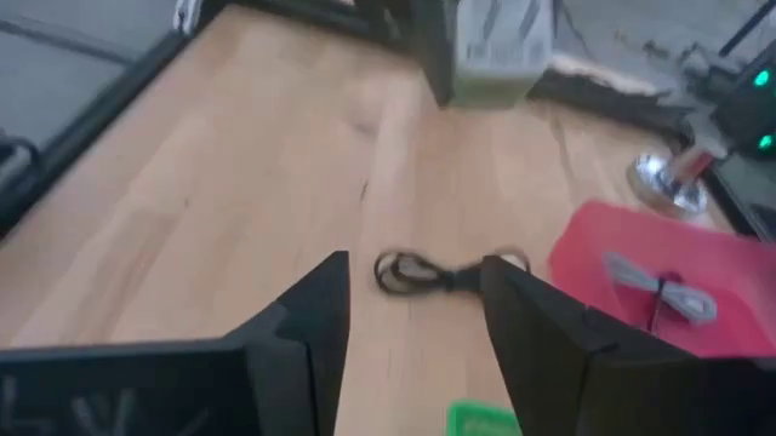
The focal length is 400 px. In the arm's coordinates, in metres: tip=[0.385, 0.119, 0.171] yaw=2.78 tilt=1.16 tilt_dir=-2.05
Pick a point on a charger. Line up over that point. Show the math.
Charger: at (497, 45)
Spot straight below the gripper: below the picture
Error right in the picture ≈ 0.017 m
Error up in the picture ≈ 0.078 m
Picture right, in the arm's axes = (cos(yaw), sin(yaw)) = (cos(2.78), sin(2.78)) = (-0.935, 0.354)
Picture up, in the arm's axes = (-sin(yaw), cos(yaw)) = (-0.354, -0.935)
Move = error right × picture right + error up × picture up = 0.017 × (-0.935, 0.354) + 0.078 × (-0.354, -0.935) = (-0.044, -0.067) m
Target = tip + move = (0.385, 0.119) + (-0.044, -0.067) = (0.341, 0.052) m
Distance to move = √((-0.044)² + (-0.067)²) = 0.080 m
Already lined up (within 0.02 m)? 0.080 ≥ 0.02, so no
